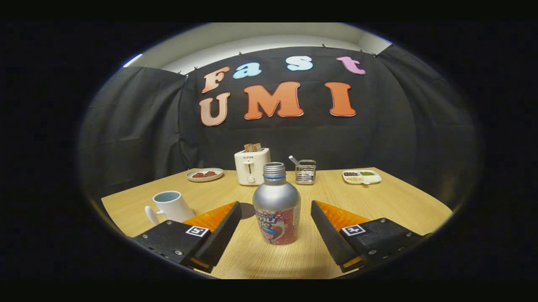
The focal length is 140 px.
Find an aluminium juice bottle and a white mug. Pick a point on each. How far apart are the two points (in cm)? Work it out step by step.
Aluminium juice bottle: at (276, 205), depth ≈ 17.5 cm
White mug: at (170, 205), depth ≈ 19.8 cm
Offset in the image plane ≈ 20.9 cm
Depth offset = 19.8 − 17.5 = 2.3 cm
Total distance = √(offset in the image plane² + depth offset²) = √(20.9² + 2.3²) = 21.0 cm
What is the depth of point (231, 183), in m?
0.556
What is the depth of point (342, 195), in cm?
38.2
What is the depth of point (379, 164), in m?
0.775
